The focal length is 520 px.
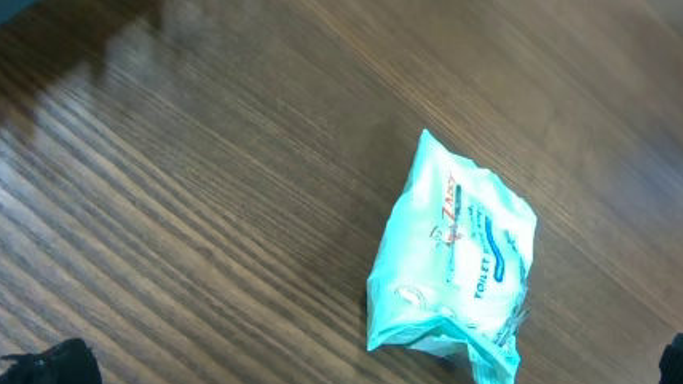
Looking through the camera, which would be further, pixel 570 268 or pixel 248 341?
pixel 570 268

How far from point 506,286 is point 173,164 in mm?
146

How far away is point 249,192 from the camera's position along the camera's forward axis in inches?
8.77

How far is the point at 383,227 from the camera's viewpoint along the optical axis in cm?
24.8

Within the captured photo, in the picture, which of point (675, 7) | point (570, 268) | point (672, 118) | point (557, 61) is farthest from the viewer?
point (675, 7)

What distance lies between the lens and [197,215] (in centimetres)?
20.8

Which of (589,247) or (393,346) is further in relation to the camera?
(589,247)

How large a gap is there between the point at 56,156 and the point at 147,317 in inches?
2.60

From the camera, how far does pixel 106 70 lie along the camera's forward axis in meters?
0.215

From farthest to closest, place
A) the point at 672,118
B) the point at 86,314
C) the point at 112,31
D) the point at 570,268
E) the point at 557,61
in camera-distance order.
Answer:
1. the point at 672,118
2. the point at 557,61
3. the point at 570,268
4. the point at 112,31
5. the point at 86,314

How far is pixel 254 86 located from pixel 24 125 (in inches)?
3.63

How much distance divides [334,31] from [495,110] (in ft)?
0.379

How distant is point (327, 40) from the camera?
280 mm

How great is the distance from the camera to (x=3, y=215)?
0.179 meters

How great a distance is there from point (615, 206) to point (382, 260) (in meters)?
0.219

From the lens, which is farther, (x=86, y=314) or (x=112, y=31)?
(x=112, y=31)

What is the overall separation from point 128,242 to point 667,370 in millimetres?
171

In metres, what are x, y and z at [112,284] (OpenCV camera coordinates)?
(-0.078, 0.032, 0.185)

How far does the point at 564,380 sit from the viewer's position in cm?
25.9

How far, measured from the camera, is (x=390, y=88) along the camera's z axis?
28.7 centimetres

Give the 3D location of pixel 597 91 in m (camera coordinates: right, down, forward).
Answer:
(0.207, -0.081, 0.398)

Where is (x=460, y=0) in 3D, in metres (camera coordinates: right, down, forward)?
(0.084, -0.135, 0.357)

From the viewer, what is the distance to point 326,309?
217mm
